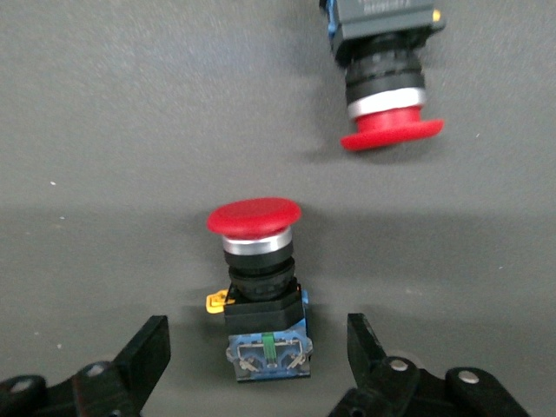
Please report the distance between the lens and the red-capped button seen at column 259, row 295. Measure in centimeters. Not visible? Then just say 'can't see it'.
Roughly 14.2cm.
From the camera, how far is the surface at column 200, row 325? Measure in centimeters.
Roughly 17.4cm.
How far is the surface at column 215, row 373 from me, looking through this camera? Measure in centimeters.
Roughly 17.9cm.
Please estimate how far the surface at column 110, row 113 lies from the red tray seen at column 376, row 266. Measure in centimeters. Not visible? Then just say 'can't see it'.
can't see it
